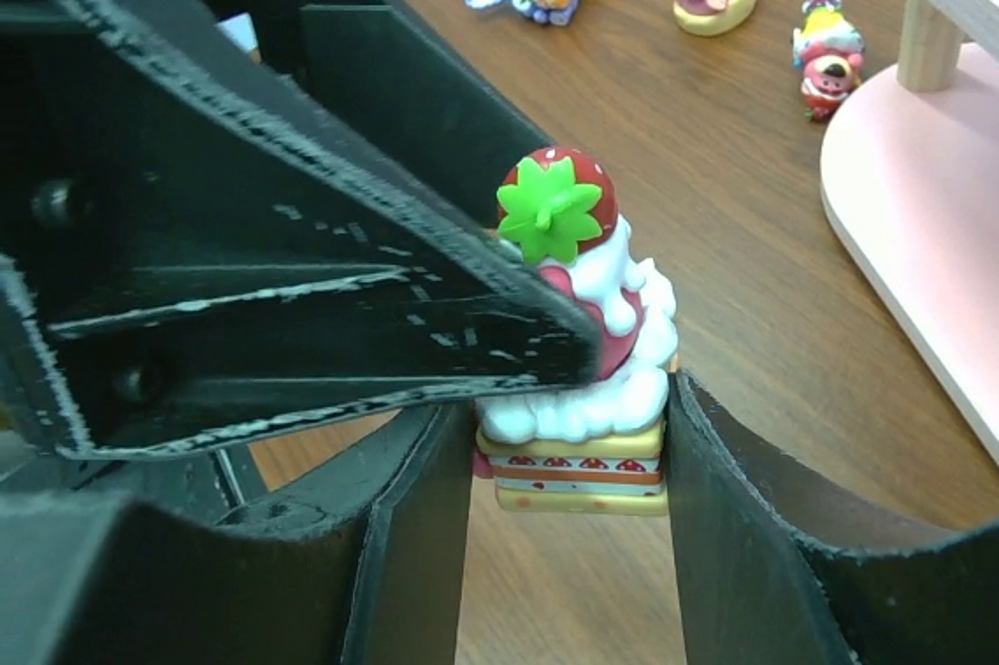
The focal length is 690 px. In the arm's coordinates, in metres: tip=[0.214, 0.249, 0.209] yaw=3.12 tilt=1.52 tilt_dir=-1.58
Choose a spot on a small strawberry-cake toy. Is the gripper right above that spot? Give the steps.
Small strawberry-cake toy: at (829, 48)
Spot straight below the gripper: (569, 383)
Gap right in the picture ≈ 0.120 m
Gap up in the picture ≈ 0.295 m
Picture right, in the arm's axes = (cos(yaw), sin(yaw)) = (cos(3.12), sin(3.12)) = (-1.000, 0.022)
Picture up, in the arm's axes = (-sin(yaw), cos(yaw)) = (-0.022, -1.000)
Move = gap right × picture right + gap up × picture up = 0.120 × (-1.000, 0.022) + 0.295 × (-0.022, -1.000) = (-0.126, -0.292) m
Goal = tip + move = (0.214, 0.249) + (-0.126, -0.292) = (0.088, -0.043) m
Distance to move = √((-0.126)² + (-0.292)²) = 0.318 m
Lined up (within 0.02 m)? 0.318 ≥ 0.02, so no
